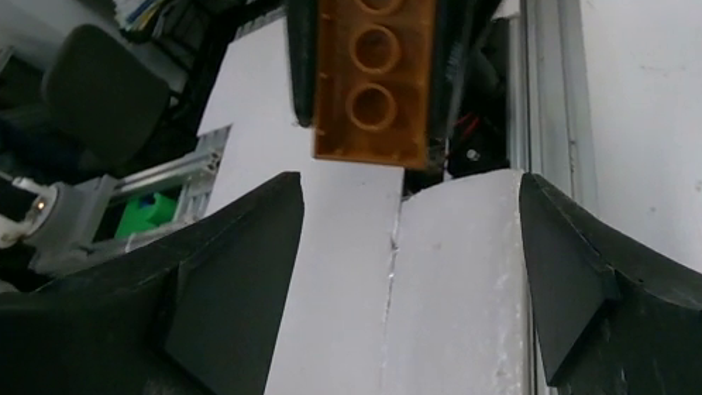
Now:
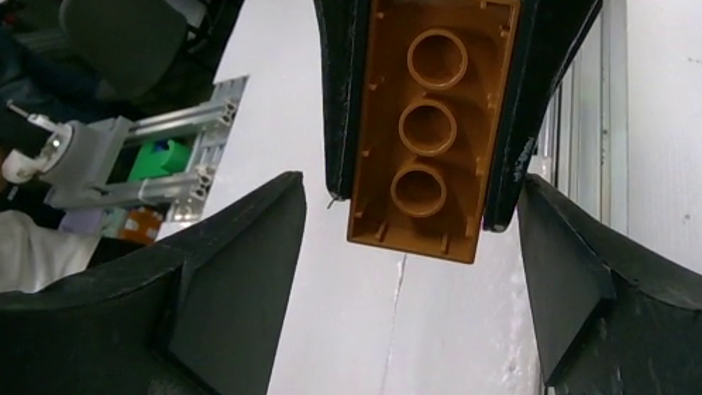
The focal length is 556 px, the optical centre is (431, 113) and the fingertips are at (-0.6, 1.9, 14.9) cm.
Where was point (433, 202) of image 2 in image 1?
[384, 115]
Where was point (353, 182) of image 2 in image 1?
[314, 101]
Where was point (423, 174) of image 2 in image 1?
[374, 90]
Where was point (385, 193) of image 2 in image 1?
[343, 113]
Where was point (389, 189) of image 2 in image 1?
[346, 108]
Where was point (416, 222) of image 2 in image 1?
[376, 140]
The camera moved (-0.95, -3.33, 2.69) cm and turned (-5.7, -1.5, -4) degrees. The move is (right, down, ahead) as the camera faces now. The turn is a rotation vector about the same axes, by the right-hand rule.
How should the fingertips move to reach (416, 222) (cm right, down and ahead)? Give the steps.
Match in image 1: (376, 140)
Lens distortion: small
Corrected for the turn = (376, 140) rotated by (5.7, 1.5, 4) degrees = (391, 81)
Disparity in y = 81 - 222 = -141 px
Pixels from centre = 81 - 113 = -32 px
Depth = (focal length × move down - pixels from centre × move ahead) / disparity = (556 × (-3.33) - (-32) × 2.69) / (-141) = (-1851.48 - (-86.08)) / (-141) = -1765.4 / (-141) = 12.5 cm
Right of the camera = (x - centre x) × depth / focal length = (416 - 431) × 12.5 / 556 = -0.3 cm
Down from the camera = (y - centre y) × depth / focal length = (222 - 113) × 12.5 / 556 = 2.5 cm
Offset = (right, down, depth) - fingertips = (-0.3, 2.5, 12.5) - (-0.6, 1.9, 14.9) = (0.3, 0.6, -2.4) cm
Between the fingers? maybe
